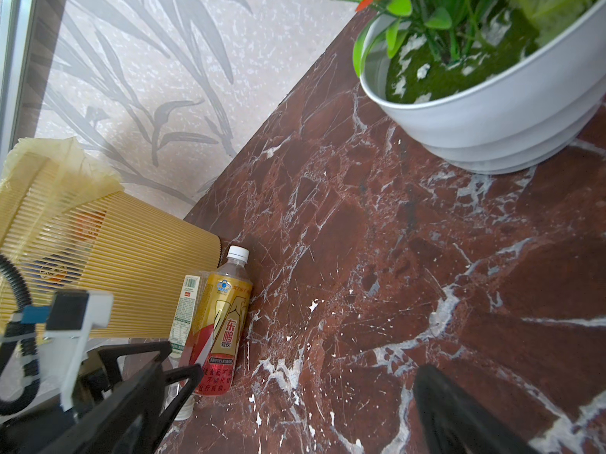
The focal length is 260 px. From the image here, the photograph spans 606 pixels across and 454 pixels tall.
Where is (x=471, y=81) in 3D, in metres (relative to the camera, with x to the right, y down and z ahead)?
(0.096, -0.079, 0.156)

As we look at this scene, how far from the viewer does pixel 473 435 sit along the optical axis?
0.07 meters

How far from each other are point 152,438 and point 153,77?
22.02 inches

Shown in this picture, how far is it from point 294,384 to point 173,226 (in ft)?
1.03

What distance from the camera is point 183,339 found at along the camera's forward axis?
1.232 feet

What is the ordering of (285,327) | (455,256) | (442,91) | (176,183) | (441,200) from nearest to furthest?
(442,91)
(455,256)
(441,200)
(285,327)
(176,183)

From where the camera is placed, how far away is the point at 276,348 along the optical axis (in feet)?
1.02

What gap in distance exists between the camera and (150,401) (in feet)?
0.27

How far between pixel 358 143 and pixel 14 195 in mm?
415

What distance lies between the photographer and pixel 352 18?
432 mm

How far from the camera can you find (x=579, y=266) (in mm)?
167

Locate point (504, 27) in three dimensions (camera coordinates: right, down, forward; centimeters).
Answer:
(11.0, -10.3, 15.0)

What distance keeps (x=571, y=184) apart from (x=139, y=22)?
576 mm

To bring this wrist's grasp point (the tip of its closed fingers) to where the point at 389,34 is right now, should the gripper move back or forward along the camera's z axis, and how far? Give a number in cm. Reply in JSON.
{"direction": "forward", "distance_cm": 3.9}

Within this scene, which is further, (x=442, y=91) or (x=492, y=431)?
(x=442, y=91)

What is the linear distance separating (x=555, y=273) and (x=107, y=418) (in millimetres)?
238

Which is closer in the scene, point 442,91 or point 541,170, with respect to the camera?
point 442,91

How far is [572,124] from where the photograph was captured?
0.516ft

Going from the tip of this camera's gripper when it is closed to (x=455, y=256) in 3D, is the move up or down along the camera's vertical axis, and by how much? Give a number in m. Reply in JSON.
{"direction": "up", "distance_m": 0.029}

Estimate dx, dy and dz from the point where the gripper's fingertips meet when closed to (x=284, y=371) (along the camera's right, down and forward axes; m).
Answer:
(-0.015, 0.105, 0.199)

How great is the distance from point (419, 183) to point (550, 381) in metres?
0.16

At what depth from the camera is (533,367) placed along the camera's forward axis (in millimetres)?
165

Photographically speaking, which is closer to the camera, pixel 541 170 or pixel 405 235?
pixel 541 170

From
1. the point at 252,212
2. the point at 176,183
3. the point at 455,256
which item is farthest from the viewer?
the point at 176,183

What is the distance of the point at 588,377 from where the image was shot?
0.15m

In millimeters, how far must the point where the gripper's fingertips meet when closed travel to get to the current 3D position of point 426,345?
158

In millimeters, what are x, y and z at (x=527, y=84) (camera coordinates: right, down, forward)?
(99, -59, 122)
